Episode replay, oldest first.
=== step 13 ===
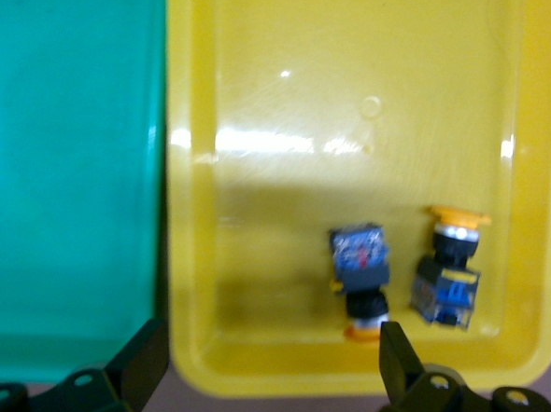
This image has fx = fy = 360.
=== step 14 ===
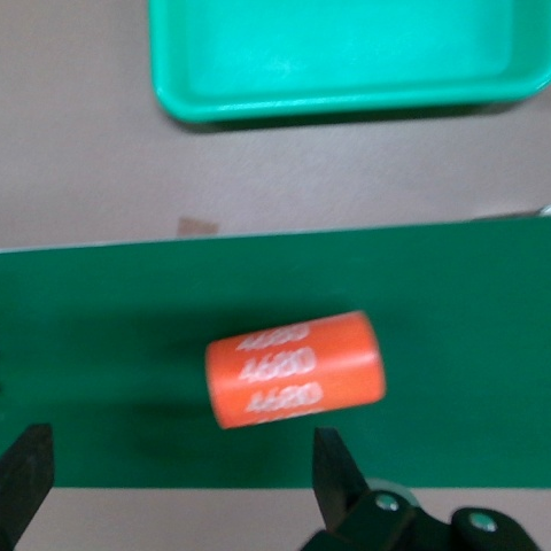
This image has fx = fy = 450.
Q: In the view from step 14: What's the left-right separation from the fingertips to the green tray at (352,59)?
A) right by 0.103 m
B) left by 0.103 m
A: A) right by 0.103 m
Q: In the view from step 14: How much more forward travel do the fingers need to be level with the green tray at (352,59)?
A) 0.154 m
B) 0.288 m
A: A) 0.154 m
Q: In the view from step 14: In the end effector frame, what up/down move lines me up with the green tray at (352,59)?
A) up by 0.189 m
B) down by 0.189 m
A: A) up by 0.189 m
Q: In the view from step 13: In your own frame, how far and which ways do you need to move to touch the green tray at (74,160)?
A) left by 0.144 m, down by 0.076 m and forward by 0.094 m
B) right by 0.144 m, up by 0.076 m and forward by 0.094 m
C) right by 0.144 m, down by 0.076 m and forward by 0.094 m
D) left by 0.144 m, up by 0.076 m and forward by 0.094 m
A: D) left by 0.144 m, up by 0.076 m and forward by 0.094 m
